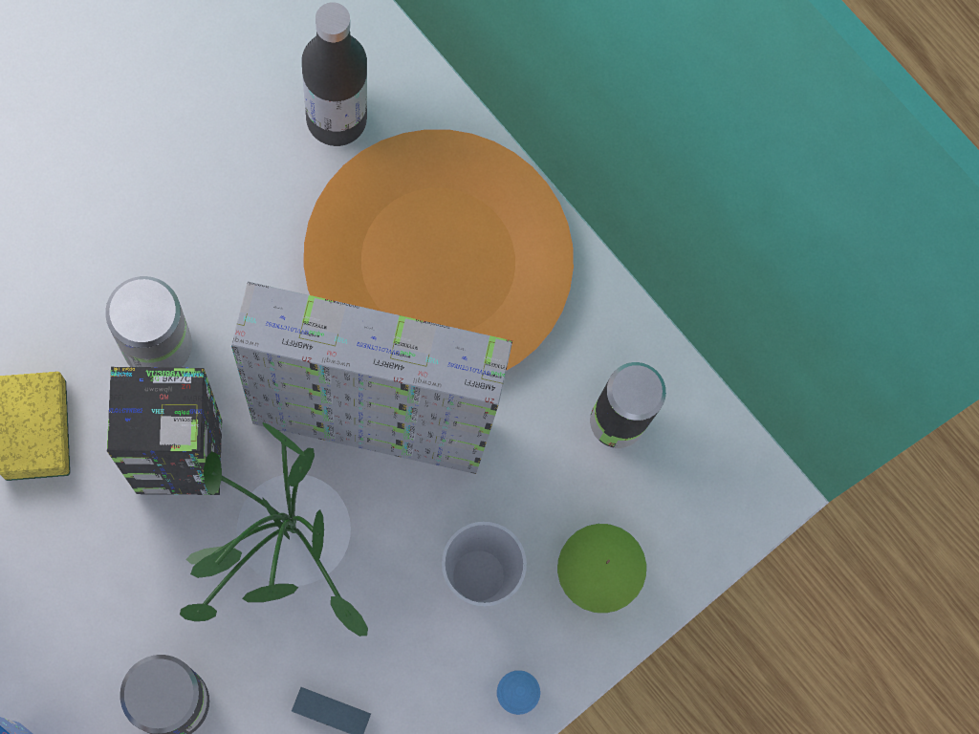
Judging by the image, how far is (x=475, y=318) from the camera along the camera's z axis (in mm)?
1765

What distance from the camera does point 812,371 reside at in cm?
186.2

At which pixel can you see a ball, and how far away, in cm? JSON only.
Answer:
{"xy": [518, 692], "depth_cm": 164.6}

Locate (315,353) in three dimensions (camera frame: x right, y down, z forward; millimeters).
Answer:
(-138, -11, 1444)

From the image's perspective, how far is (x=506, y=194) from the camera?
1.791 m

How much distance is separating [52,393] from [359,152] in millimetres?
373

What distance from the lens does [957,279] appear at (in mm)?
1466

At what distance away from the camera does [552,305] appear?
1759 millimetres

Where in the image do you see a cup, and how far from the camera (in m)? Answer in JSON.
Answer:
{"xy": [484, 564], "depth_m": 1.708}

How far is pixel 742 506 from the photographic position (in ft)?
5.716

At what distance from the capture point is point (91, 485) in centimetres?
170.5

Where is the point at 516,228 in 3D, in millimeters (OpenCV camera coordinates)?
(27, -135, 1787)

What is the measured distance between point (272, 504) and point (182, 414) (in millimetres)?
146

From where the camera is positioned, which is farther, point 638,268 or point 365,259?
point 638,268

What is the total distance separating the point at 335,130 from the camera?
1.761 m

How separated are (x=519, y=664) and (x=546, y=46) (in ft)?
2.081

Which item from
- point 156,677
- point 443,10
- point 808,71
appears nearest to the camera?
point 808,71

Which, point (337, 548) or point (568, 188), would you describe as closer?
point (337, 548)

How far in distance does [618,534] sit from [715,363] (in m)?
0.484
